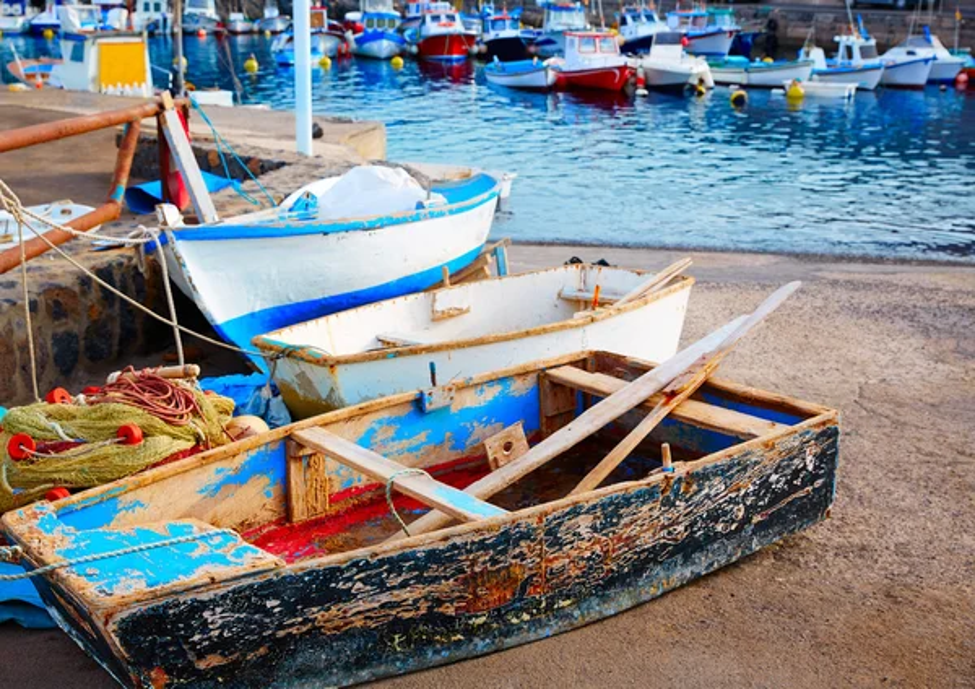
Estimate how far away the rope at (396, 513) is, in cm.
466.4
